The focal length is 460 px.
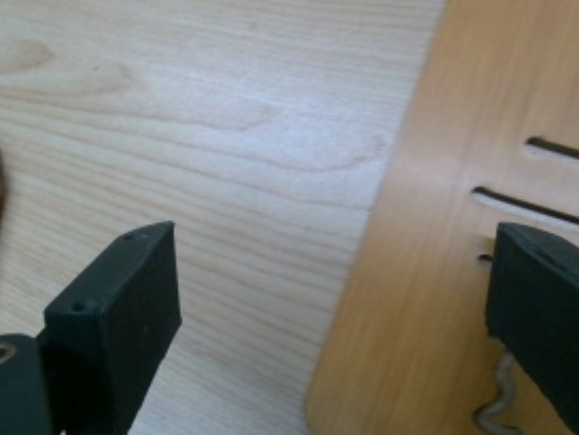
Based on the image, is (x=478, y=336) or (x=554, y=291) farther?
(x=478, y=336)

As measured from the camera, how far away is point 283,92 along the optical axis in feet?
0.43

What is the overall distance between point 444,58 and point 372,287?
0.06m

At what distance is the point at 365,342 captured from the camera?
0.12 metres

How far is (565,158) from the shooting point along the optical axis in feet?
0.36

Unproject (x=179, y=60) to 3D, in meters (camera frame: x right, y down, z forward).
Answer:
(-0.034, -0.048, 0.142)

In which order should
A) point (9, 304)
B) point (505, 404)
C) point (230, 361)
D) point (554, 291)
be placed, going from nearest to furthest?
1. point (554, 291)
2. point (505, 404)
3. point (230, 361)
4. point (9, 304)

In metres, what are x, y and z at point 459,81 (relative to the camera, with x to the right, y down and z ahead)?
(0.043, -0.035, 0.117)

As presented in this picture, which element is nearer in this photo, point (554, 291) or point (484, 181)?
point (554, 291)

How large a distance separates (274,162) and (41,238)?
8.1 cm

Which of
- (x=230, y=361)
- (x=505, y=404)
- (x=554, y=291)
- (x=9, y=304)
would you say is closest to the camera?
(x=554, y=291)

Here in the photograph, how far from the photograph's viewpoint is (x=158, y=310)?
0.09 metres

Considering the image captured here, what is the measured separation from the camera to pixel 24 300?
148 mm

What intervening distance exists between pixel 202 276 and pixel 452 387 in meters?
0.07

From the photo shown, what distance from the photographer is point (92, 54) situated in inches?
5.97

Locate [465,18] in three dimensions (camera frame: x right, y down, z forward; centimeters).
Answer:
(4.6, -5.2, 11.9)

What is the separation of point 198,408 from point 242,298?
0.03 meters

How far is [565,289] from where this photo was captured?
0.07 metres

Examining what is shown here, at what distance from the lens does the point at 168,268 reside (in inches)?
3.63

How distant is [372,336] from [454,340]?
0.065ft

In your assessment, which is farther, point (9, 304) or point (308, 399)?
point (9, 304)

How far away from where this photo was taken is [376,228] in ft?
0.39

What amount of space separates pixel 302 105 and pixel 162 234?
60mm
